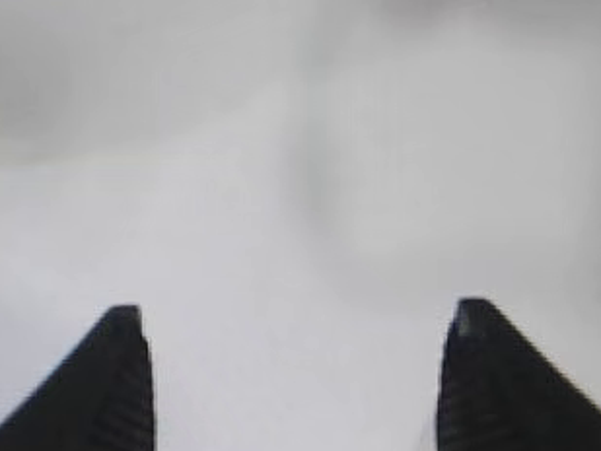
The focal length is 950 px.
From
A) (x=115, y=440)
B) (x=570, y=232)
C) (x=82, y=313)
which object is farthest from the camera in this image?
(x=82, y=313)

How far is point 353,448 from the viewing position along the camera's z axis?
31.7 cm

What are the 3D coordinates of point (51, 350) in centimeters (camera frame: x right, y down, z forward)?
(-8.5, 4.2, 33.2)

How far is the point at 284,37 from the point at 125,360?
22.5 centimetres

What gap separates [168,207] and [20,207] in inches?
2.08

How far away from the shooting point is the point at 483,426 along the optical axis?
10.0 centimetres

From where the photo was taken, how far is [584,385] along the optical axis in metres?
0.304

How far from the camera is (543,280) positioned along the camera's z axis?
0.998ft

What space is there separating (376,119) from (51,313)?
0.129 m

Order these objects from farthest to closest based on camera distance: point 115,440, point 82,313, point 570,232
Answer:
point 82,313 > point 570,232 > point 115,440

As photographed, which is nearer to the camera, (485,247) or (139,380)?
(139,380)

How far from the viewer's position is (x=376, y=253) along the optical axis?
1.025ft

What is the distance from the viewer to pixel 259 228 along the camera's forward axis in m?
0.318

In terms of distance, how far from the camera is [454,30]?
1.000 feet

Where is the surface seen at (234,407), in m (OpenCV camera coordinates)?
(-0.022, 0.059, 0.322)

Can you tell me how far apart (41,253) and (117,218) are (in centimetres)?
3.0

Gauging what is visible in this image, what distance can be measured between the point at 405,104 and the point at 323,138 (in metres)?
0.029

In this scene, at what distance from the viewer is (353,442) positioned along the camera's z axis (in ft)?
1.039

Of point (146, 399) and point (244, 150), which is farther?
point (244, 150)

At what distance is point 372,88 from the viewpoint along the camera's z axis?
31.0 centimetres

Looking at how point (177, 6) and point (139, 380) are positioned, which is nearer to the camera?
point (139, 380)

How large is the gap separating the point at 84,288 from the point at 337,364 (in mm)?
90

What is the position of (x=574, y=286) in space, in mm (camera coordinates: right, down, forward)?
(86, 19, 303)
